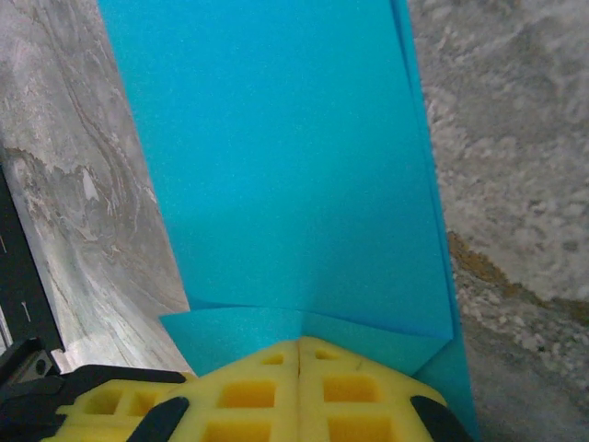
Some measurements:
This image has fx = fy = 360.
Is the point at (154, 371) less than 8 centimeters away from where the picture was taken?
No.

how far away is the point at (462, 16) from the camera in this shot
5.0 centimeters.

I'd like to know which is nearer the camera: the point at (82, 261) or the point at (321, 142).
The point at (321, 142).

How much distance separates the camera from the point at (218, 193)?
10.3 centimeters.

